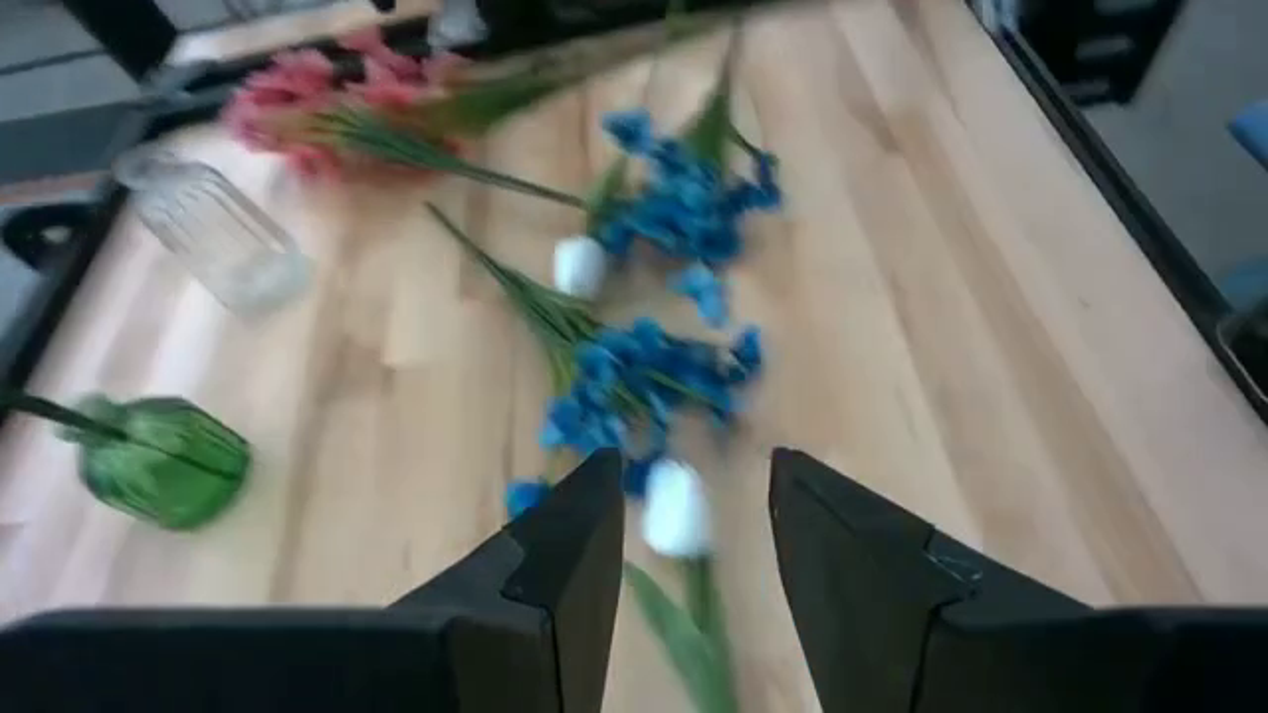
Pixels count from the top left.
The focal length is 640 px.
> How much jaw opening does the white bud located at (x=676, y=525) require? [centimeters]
3.1 cm, roughly.
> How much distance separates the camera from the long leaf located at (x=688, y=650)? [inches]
10.7 in, roughly.
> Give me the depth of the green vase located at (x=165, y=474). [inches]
Its depth is about 13.2 in.
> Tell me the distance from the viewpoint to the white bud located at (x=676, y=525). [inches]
11.4 in or so.
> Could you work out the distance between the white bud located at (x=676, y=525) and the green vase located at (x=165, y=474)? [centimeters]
Roughly 27.1 cm.
